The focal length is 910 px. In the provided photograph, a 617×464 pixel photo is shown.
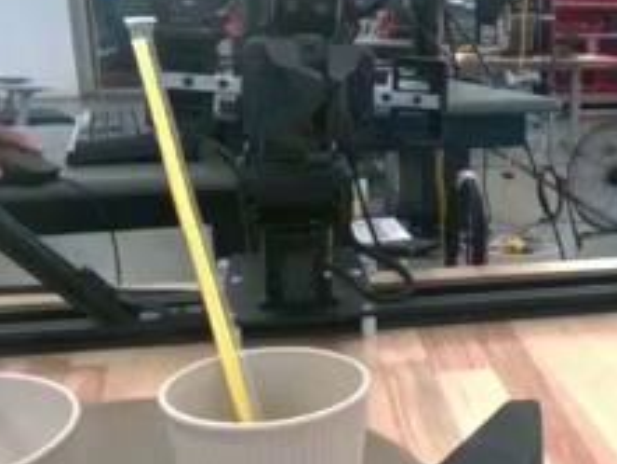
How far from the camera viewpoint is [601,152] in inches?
181.73

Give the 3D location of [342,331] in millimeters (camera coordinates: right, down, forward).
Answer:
(30, 83, 769)

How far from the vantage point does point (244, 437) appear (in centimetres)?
34.5

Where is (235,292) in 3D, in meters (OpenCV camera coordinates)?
(-0.056, 0.050, 0.786)

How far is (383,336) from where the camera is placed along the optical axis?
754 millimetres

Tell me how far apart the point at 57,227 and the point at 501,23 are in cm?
431.4

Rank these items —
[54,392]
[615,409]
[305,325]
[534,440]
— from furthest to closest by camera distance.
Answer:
1. [305,325]
2. [615,409]
3. [54,392]
4. [534,440]

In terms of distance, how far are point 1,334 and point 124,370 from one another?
118mm

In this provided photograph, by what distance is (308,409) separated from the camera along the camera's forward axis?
40.9cm

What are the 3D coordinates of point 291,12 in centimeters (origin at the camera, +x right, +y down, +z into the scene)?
(-0.7, -14.1, 61.5)

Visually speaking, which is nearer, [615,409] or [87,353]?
[615,409]

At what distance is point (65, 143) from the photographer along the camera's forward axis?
1.25 m

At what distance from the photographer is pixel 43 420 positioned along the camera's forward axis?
489 mm

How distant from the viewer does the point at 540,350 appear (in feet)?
2.29

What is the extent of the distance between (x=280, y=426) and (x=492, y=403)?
11.79 inches

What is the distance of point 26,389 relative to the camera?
0.50 meters

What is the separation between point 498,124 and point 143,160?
1.496ft

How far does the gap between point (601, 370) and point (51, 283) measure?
17.04 inches

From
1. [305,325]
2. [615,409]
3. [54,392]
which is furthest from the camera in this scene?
[305,325]

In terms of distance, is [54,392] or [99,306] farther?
[99,306]

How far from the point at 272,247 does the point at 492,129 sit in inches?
22.16

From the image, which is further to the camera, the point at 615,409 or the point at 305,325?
the point at 305,325

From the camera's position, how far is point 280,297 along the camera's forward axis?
0.78 m
